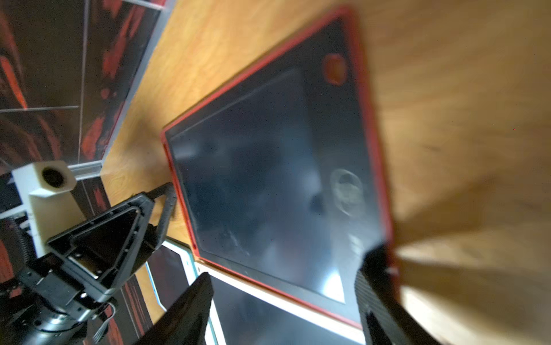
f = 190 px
In the left-right direction, the white-framed tablet @ (171, 267) is displaced from the claw by 17.2 cm to the left.
Depth-wise, along the approach, the white-framed tablet @ (171, 267) lies in front of the fingers by 15.1 cm.
